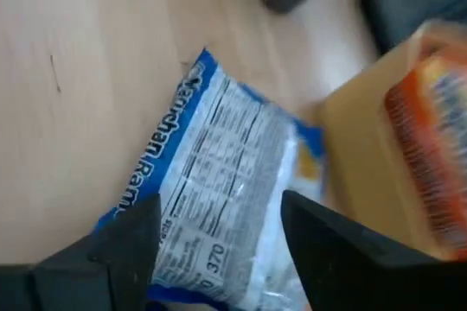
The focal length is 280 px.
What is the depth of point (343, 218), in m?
0.078
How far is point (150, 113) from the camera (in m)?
0.160
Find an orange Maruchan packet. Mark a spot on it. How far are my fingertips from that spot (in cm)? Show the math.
Where the fingertips would meet: pixel (221, 203), depth ≈ 10.9 cm
Orange Maruchan packet: pixel (429, 100), depth ≈ 17.2 cm
Forward = object depth − fingertip depth = 17.2 − 10.9 = 6.3 cm
Right of the fingertips ≈ 13.5 cm
Down from the fingertips ≈ -5.3 cm
Distance = √(forward² + right² + down²) = √(6.3² + 13.5² + (-5.3)²) = 15.8 cm
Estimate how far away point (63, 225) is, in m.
0.127
